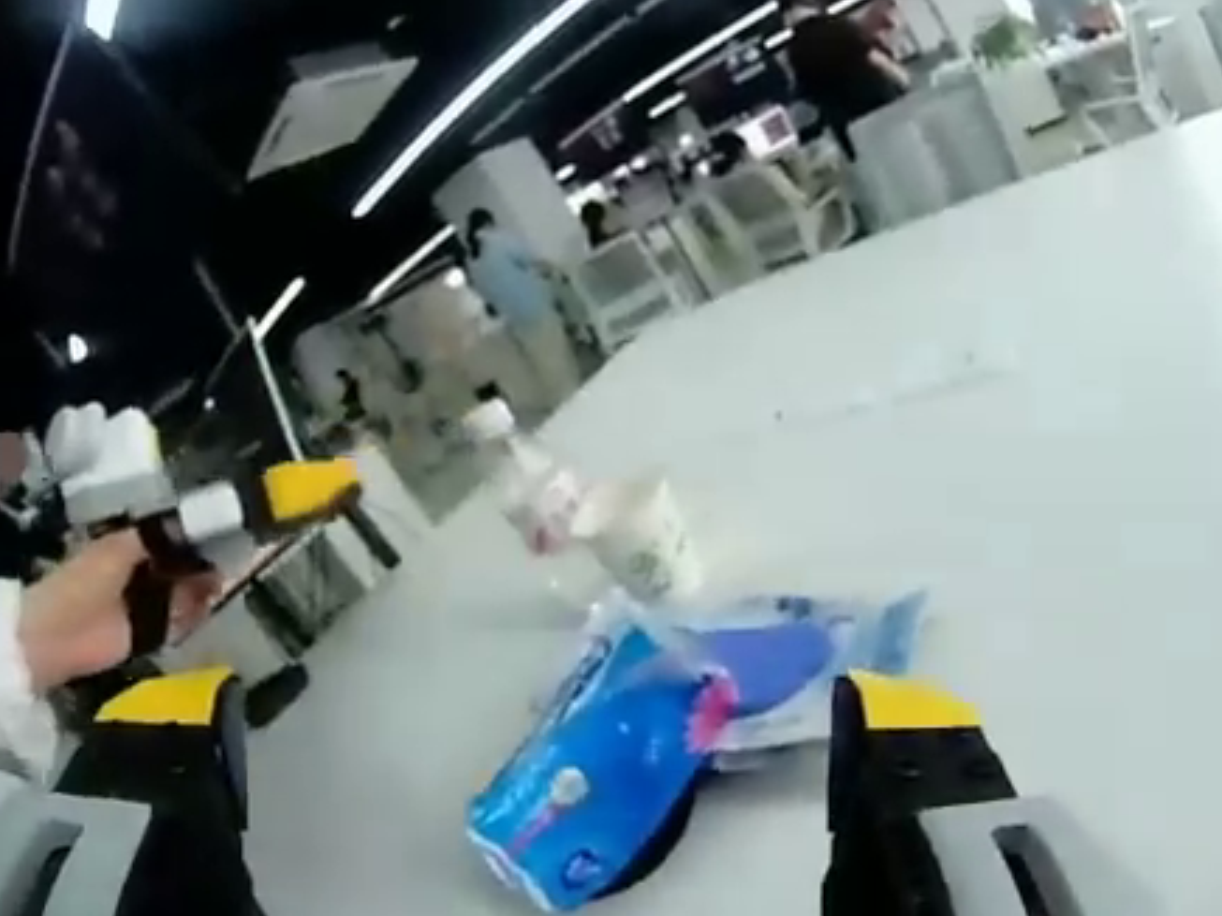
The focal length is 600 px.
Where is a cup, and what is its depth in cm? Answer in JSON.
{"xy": [633, 524], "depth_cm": 37.8}
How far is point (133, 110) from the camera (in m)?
0.518
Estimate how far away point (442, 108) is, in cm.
432.3
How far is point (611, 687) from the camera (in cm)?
26.5
